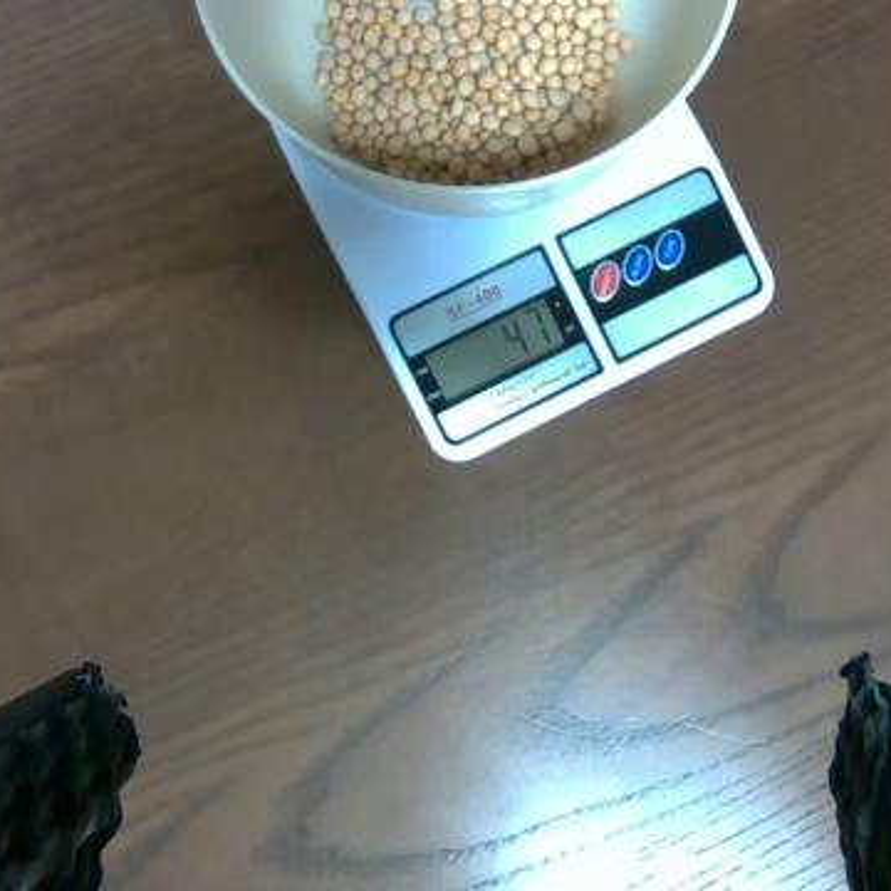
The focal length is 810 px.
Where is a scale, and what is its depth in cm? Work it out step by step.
Pixel: (530, 305)
Opposite edges: (362, 304), (700, 134)
Apparent span = √((700 - 362)² + (304 - 134)²) = 378 px
Real span ≈ 14.9 cm
Depth = focal length × real span / apparent span = 810 × 14.9 / 378 = 31.9 cm
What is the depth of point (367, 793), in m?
0.31
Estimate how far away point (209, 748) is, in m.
0.31
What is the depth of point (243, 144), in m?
0.34
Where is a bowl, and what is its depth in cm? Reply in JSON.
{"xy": [268, 53], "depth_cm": 27.0}
